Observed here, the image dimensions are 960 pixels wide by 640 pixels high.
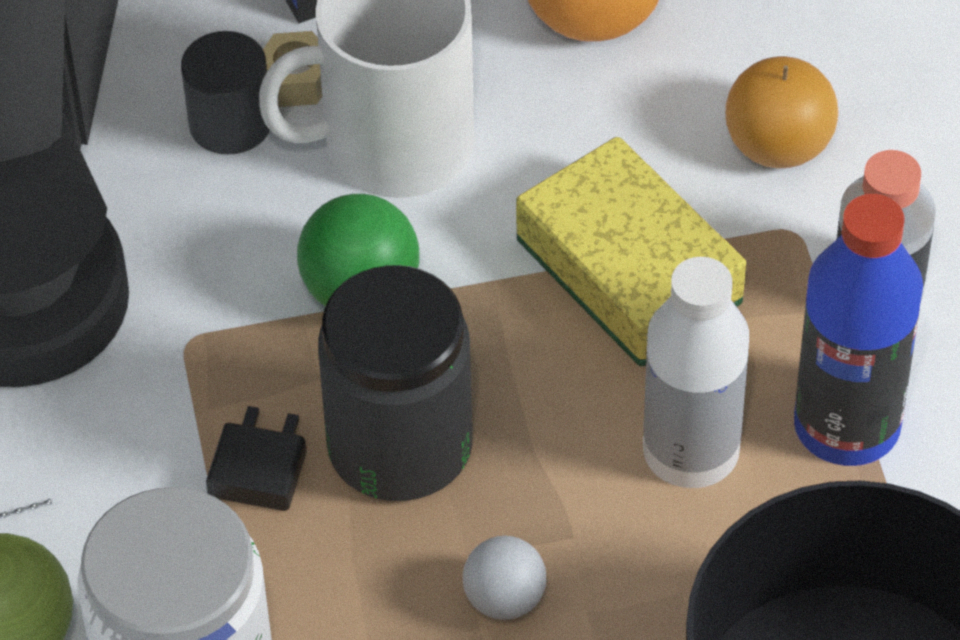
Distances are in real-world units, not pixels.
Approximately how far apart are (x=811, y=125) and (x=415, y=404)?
0.310 metres

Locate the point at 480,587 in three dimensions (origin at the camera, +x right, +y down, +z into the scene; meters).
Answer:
(0.000, 0.135, 1.733)

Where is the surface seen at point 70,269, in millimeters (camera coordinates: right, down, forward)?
(-220, -27, 1841)

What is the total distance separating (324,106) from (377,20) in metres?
0.059

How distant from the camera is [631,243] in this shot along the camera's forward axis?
1854 mm

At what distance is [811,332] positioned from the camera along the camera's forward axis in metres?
1.743

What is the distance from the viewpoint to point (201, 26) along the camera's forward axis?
1999mm

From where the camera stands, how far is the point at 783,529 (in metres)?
1.711

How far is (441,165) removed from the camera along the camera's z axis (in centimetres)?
191.1

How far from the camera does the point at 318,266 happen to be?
6.010 ft

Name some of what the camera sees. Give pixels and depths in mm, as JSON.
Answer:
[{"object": "jar", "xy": [396, 383], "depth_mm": 1715}]

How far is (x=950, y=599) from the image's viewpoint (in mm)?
1737

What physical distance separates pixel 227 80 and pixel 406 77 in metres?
0.121

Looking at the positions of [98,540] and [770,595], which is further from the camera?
[770,595]

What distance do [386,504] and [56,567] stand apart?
18.4cm

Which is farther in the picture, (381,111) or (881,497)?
(381,111)

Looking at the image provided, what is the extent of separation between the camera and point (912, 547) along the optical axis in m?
1.724
